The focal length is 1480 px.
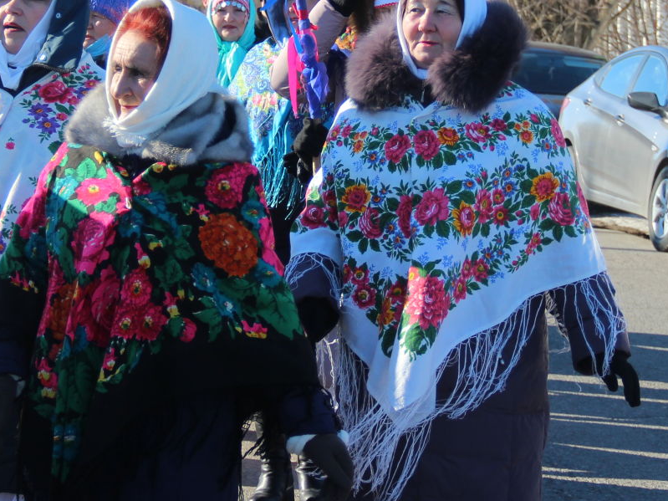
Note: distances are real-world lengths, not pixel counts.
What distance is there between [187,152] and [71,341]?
48 cm

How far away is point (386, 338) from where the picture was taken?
3751 mm

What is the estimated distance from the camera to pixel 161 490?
3132 millimetres

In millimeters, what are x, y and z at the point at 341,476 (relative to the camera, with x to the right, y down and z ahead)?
(16, 476, 3155)

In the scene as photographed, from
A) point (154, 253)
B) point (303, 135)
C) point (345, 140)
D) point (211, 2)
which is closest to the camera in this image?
point (154, 253)

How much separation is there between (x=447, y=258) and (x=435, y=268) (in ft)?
0.14

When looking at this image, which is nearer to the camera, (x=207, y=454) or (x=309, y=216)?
(x=207, y=454)

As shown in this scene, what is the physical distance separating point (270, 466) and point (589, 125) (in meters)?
10.7

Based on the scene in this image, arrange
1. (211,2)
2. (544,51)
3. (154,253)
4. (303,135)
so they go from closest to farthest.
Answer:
(154,253), (303,135), (211,2), (544,51)

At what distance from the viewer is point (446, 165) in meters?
3.71

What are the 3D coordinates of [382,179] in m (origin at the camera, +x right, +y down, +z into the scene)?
(0.12, -0.18, 3.74)

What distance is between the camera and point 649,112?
41.2 feet

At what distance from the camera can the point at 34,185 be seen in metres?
3.53

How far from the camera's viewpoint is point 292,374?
10.4 feet

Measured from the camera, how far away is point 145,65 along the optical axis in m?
3.24

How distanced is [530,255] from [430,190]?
0.32 m

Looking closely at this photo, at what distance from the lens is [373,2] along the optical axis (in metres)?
5.16

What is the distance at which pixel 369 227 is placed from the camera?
3747mm

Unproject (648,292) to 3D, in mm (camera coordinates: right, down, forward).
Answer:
(2182, 288, 10288)

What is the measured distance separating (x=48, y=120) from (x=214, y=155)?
0.66m

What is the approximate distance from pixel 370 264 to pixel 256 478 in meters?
2.57

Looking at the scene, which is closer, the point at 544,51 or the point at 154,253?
the point at 154,253

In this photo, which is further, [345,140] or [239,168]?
[345,140]
